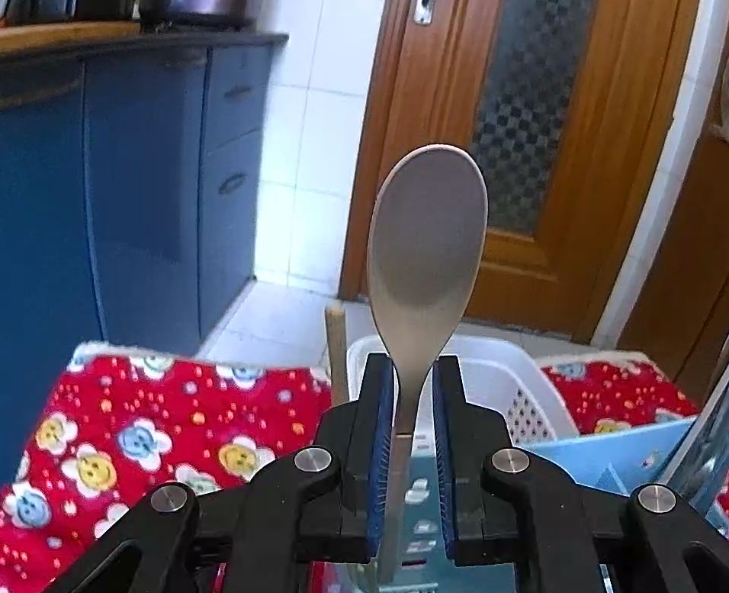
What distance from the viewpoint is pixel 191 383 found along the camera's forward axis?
350mm

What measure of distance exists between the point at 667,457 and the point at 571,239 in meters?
1.25

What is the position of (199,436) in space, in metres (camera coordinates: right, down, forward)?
(-0.119, 0.102, 0.315)

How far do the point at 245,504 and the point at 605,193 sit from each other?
140.7cm

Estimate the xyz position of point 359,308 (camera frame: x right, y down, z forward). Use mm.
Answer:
(-16, 39, 1507)

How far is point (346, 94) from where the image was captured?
1220 millimetres

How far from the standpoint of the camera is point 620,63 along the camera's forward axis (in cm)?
104.0

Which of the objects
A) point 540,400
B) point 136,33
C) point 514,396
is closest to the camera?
point 540,400

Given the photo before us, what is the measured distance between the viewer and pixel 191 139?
87.7 centimetres

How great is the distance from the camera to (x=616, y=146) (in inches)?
45.55

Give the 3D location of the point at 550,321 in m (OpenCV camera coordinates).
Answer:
(0.608, 0.092, 1.464)

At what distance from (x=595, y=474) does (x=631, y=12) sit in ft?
4.26

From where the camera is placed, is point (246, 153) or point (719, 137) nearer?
point (719, 137)

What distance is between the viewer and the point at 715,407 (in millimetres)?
174

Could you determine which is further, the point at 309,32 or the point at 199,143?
the point at 309,32

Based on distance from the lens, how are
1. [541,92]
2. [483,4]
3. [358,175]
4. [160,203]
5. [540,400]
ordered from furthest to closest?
[358,175] → [541,92] → [483,4] → [160,203] → [540,400]

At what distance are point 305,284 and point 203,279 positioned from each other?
1.493ft

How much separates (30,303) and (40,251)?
70 millimetres

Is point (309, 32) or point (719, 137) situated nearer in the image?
point (719, 137)

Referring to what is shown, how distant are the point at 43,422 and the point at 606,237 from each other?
1428 millimetres

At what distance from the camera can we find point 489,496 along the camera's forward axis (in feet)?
0.24

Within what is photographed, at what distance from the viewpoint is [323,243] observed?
4.790 feet

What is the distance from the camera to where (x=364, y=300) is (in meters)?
1.52
